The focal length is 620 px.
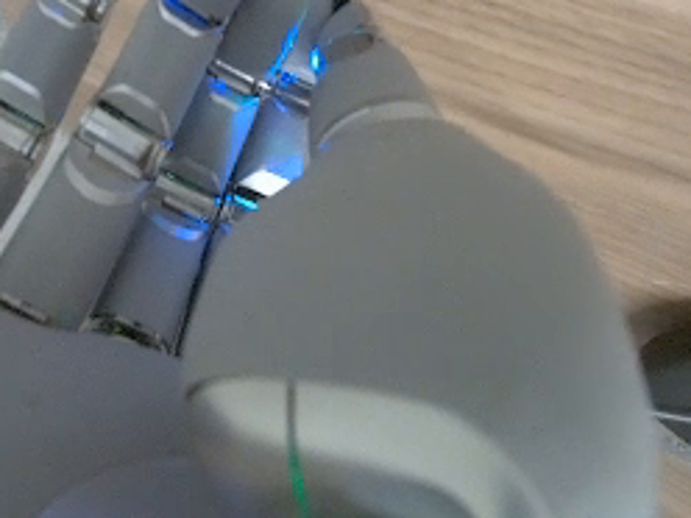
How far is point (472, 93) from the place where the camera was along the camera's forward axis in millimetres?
237

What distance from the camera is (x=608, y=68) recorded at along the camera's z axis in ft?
0.673

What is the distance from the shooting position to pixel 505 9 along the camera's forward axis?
0.202 meters

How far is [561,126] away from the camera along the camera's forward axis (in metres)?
0.232

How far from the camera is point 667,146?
220 millimetres

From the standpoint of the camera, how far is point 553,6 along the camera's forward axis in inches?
7.68
